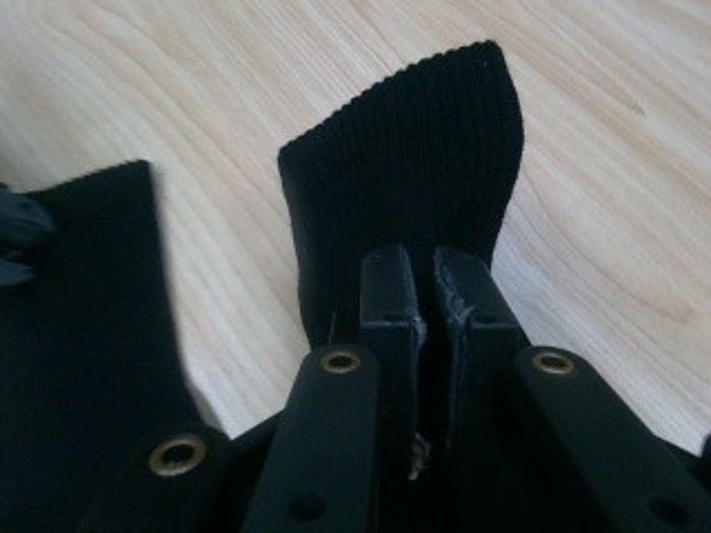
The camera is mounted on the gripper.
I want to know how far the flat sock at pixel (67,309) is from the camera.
Roughly 17.7 cm
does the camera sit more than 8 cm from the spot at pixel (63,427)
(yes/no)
Yes
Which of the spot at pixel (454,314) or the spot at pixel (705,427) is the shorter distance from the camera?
The spot at pixel (454,314)
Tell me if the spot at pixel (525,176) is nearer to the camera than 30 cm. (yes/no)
Yes
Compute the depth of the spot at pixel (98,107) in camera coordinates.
Roughly 21.8 cm
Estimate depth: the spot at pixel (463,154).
Roughly 10.8 cm
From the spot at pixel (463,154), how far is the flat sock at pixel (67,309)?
Roughly 15.1 cm
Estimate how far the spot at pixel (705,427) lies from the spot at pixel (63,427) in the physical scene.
Roughly 21.2 cm
